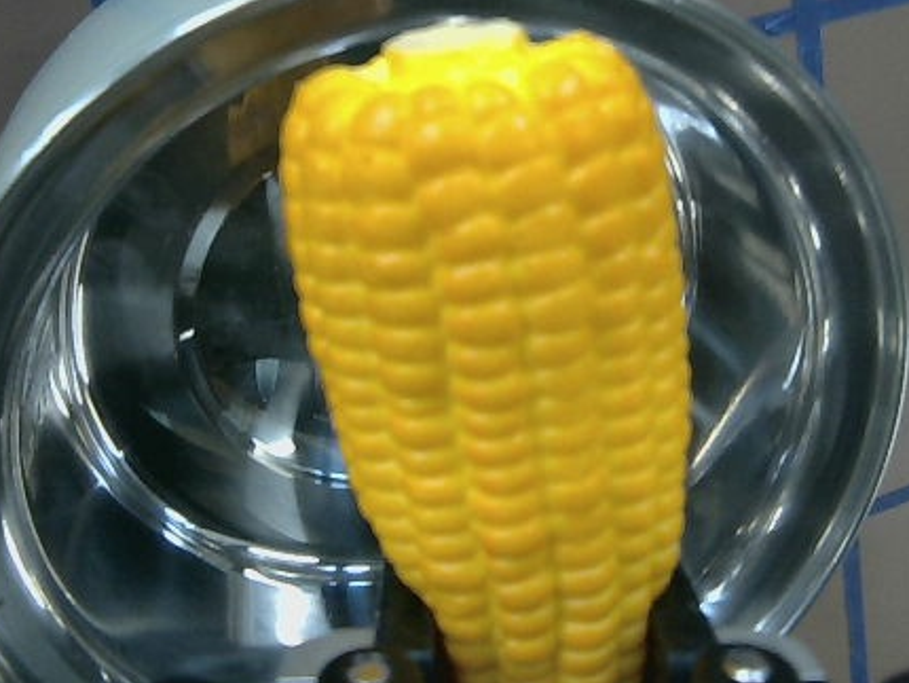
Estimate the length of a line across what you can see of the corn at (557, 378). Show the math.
Actual size ≈ 4.5 cm
Edge pixels: (331, 405), (686, 364)
Size in the image = sqrt((686 - 331)^2 + (405 - 364)^2) = 357 px
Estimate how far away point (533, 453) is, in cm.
11.8
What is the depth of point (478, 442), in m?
0.117
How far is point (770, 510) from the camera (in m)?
0.275
